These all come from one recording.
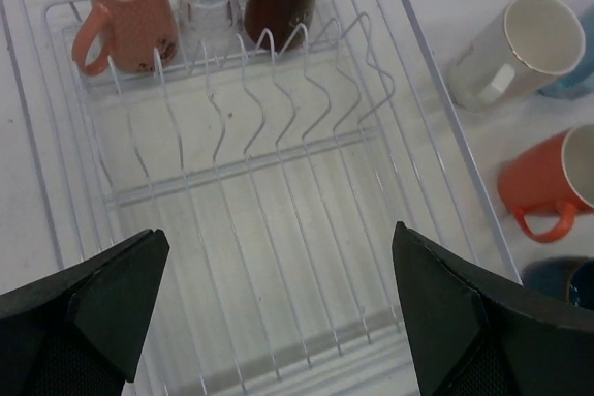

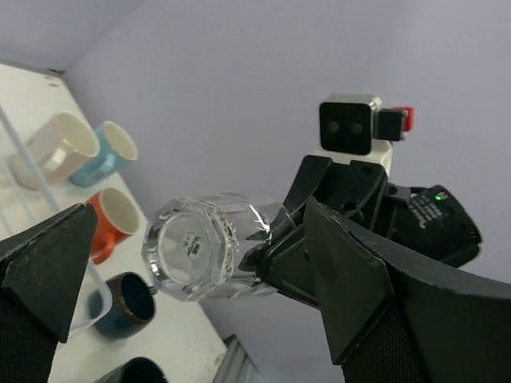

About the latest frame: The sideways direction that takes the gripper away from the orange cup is right.
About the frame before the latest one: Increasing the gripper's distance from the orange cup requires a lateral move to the left.
